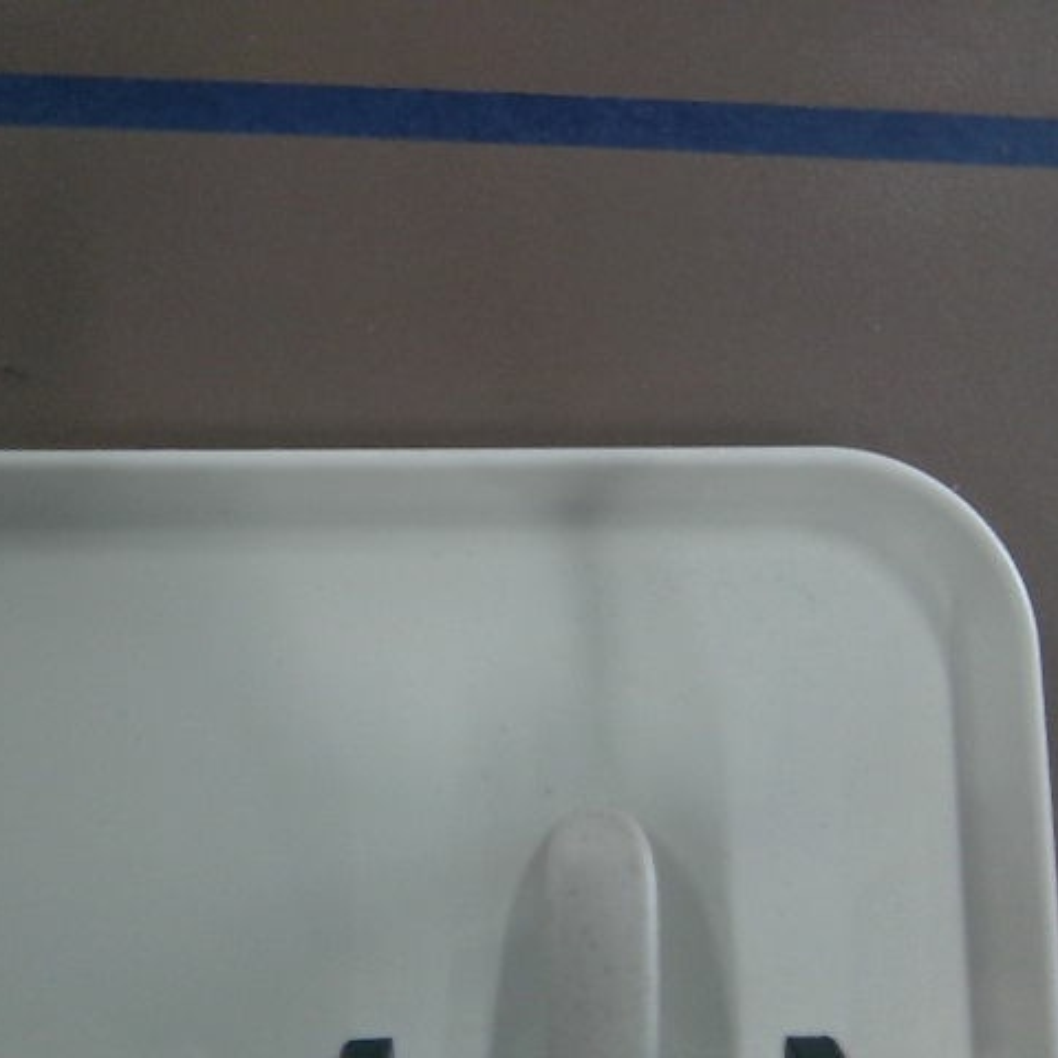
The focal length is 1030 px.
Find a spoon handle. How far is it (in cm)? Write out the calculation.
Pixel: (576, 926)
Opposite edges: (549, 935), (654, 932)
Apparent size = √((654 - 549)² + (935 - 932)²) = 105 px
True size ≈ 1.7 cm
Distance from the camera = focal length × true size / apparent size = 1030 × 1.7 / 105 = 16.7 cm
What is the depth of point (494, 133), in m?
0.18
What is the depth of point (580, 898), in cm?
16.2
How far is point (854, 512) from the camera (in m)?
0.17
